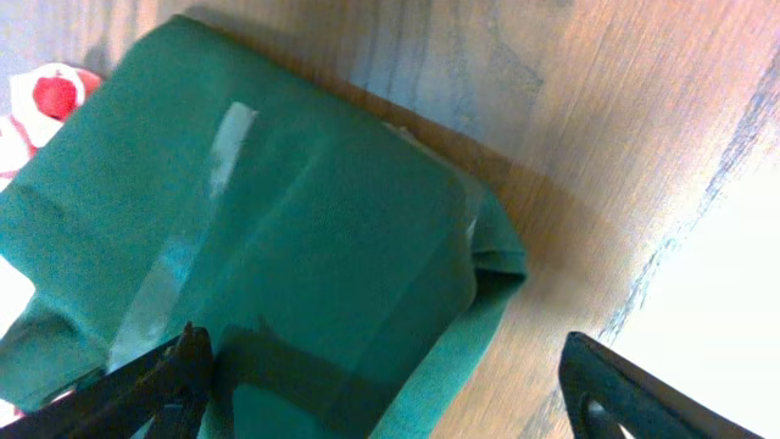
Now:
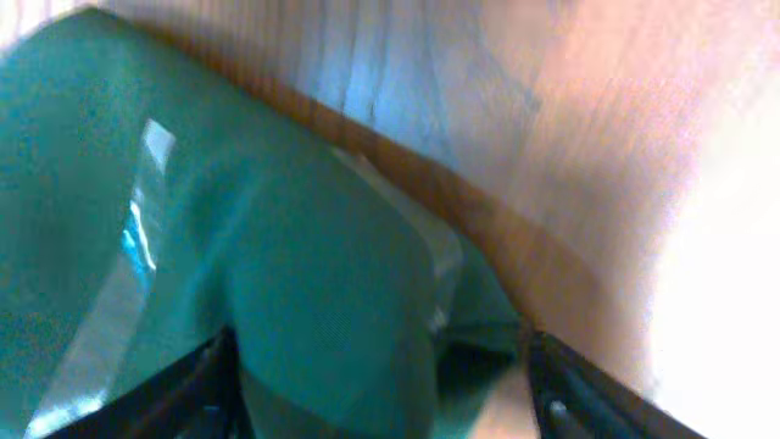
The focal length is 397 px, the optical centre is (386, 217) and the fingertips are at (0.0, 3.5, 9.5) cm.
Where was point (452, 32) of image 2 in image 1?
[477, 29]
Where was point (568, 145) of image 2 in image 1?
[564, 110]
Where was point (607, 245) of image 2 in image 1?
[596, 180]
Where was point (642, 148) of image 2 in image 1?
[619, 107]
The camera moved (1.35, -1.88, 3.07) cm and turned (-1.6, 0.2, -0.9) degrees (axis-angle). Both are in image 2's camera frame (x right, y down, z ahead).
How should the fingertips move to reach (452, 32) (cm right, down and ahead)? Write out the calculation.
In image 1: (477, 29)
Lens distortion: small
Without the rotation = (477, 29) rotated by (1.6, -0.2, 0.9) degrees = (480, 17)
Parallax in x = 480 - 452 = 28 px
Pixels from centre = 480 - 386 = 94 px
Depth = (focal length * move right - pixels from centre * move ahead) / parallax = (397 * 1.35 - 94 * 3.07) / 28 = (535.95 - 288.58) / 28 = 247.37 / 28 = 8.8 cm
Right of the camera = (x - centre x) * depth / focal length = (452 - 386) * 8.8 / 397 = 1.5 cm
Down from the camera = (y - centre y) * depth / focal length = (32 - 217) * 8.8 / 397 = -4.1 cm
From the fingertips = (right, down, depth) - fingertips = (1.5, -4.1, 8.8) - (0.0, 3.5, 9.5) = (1.5, -7.6, -0.7) cm
Between the fingers? no
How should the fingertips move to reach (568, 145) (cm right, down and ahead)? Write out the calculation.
In image 1: (564, 110)
Lens distortion: small
Without the rotation = (564, 110) rotated by (1.6, -0.2, 0.9) degrees = (565, 101)
Parallax in y = 101 - 145 = -44 px
Pixels from centre = 101 - 217 = -116 px
Depth = (focal length * move down - pixels from centre * move ahead) / parallax = (397 * (-1.88) - (-116) * 3.07) / (-44) = (-746.36 - (-356.12)) / (-44) = -390.24 / (-44) = 8.9 cm
Right of the camera = (x - centre x) * depth / focal length = (568 - 386) * 8.9 / 397 = 4.1 cm
Down from the camera = (y - centre y) * depth / focal length = (145 - 217) * 8.9 / 397 = -1.6 cm
From the fingertips = (right, down, depth) - fingertips = (4.1, -1.6, 8.9) - (0.0, 3.5, 9.5) = (4.1, -5.1, -0.6) cm
Between the fingers? no
